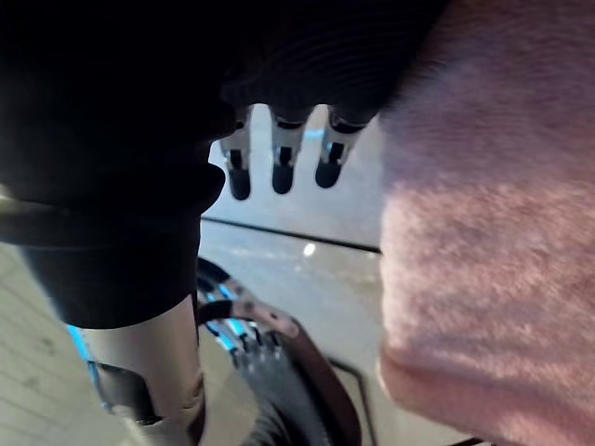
Of the two, the surface at (578, 425) and the surface at (320, 48), the one nearest the camera is the surface at (320, 48).
Looking through the camera, the surface at (337, 98) is about 7.6 cm away.
In the real scene, the surface at (84, 337) and the surface at (578, 425) are separated by 19.3 cm, point to point.
The photo places the surface at (128, 397) at a depth of 8.0 cm.
